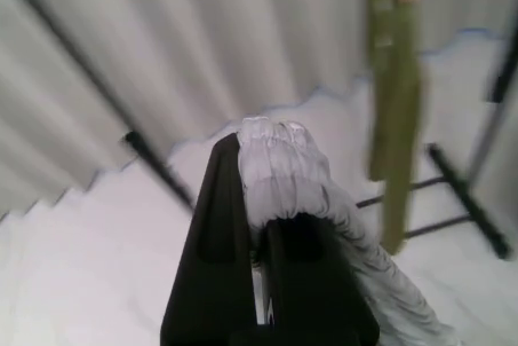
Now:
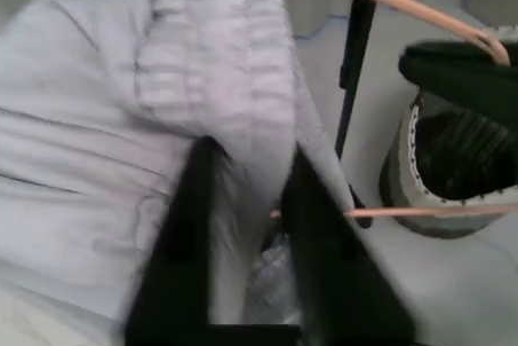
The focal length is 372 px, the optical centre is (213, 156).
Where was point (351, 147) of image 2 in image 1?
[488, 167]
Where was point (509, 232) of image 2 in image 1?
out of view
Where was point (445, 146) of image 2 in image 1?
out of view
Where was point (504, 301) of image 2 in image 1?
out of view
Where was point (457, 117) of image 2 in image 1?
out of view
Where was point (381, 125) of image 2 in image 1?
out of view
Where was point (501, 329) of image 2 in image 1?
out of view
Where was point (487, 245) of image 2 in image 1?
out of view
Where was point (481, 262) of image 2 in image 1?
out of view
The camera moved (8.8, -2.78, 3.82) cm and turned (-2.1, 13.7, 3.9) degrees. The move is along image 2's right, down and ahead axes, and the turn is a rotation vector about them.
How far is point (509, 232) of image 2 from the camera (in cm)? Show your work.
Same point in image 1: out of view, so can't triangulate
Estimated depth ≈ 107.6 cm
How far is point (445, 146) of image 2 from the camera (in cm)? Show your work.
Same point in image 1: out of view, so can't triangulate
Estimated depth ≈ 120.9 cm
